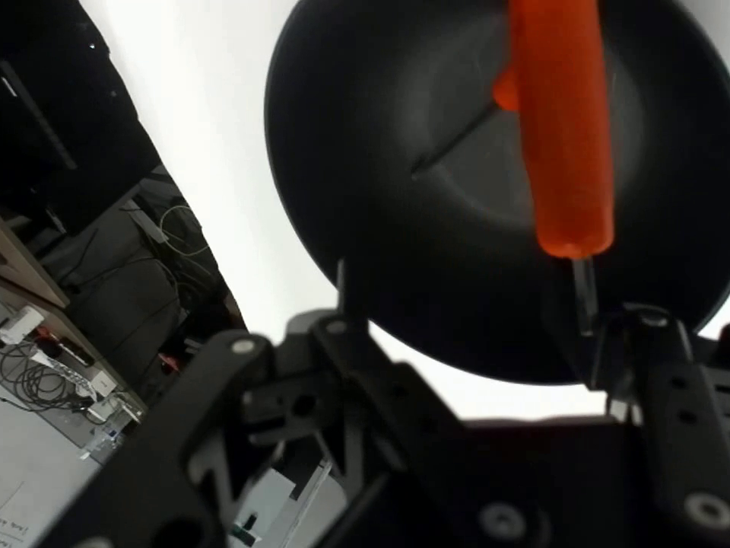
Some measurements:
[request] Tell me how far into the scene the point at (x=150, y=342) sits, measured from the camera.
[reply] 3.66m from the camera.
[request] Going by depth from the camera, is the point at (x=141, y=36) the nearer one relative to the point at (x=81, y=163)? Reply YES or NO.
[reply] YES.
[request] Find the depth of the point at (x=51, y=444).
[reply] That's 3.33m.
[request] Estimate depth: the point at (x=80, y=284).
[reply] 3.33m, roughly.
[request] Is the gap between the camera and the point at (x=4, y=121) smaller than 3m? Reply YES or NO.
[reply] YES.
[request] what depth is the point at (x=165, y=304) at
[reply] Around 3.75m.
[request] dist the point at (x=141, y=36) to the point at (x=150, y=342)?
[reply] Roughly 3.58m in a straight line.
[request] I need the actual distance from the point at (x=4, y=121) to the point at (x=165, y=304), not the on-screen one.
[reply] Roughly 1.95m in a straight line.
